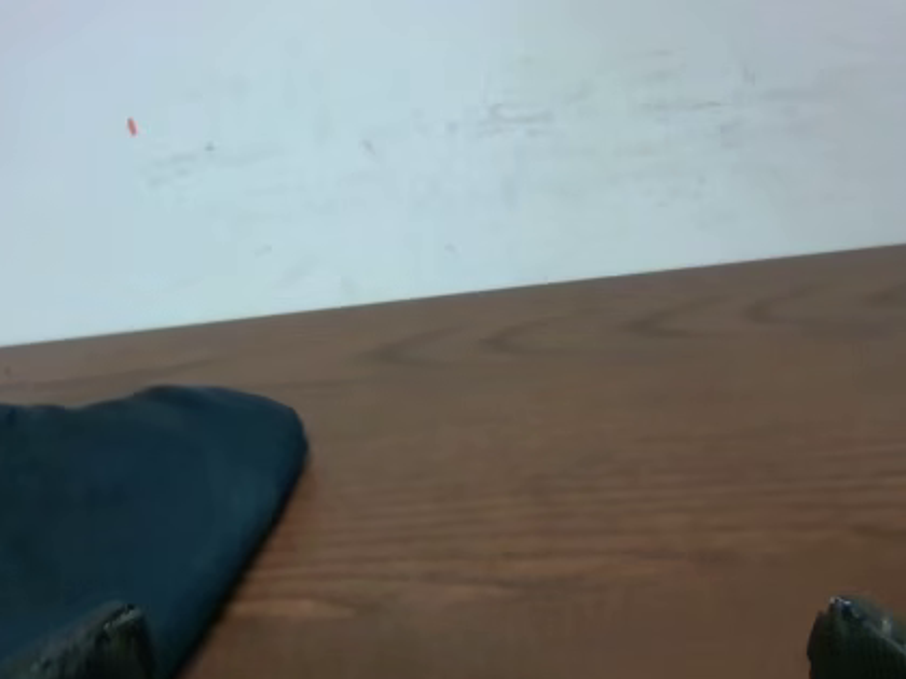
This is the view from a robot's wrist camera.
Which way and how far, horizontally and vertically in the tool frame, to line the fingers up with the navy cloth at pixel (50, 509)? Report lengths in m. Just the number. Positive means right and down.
(-0.214, 0.133)
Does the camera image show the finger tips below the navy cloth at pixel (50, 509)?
yes
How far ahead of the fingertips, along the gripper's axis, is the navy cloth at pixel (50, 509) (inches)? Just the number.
8.3
